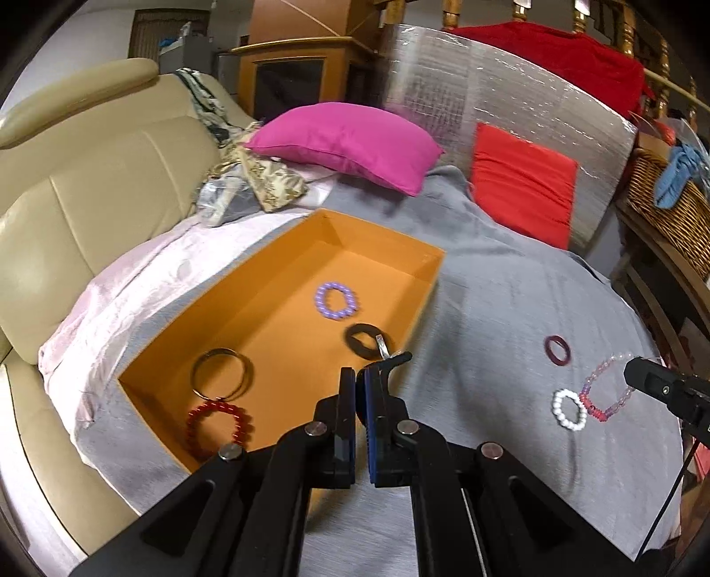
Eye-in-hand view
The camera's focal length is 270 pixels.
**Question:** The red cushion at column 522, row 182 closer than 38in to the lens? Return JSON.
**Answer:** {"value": true}

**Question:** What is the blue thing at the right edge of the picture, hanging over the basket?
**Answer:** It is a piece of blue cloth.

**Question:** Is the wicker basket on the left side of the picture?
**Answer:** No, it's on the right.

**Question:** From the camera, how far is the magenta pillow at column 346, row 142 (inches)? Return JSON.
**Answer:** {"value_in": 17.2}

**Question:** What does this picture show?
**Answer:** A black gripper reaches toward an open box and a grey cloth with bracelets and other ring-shaped items on them, with cushions and a cream leather sofa behind.

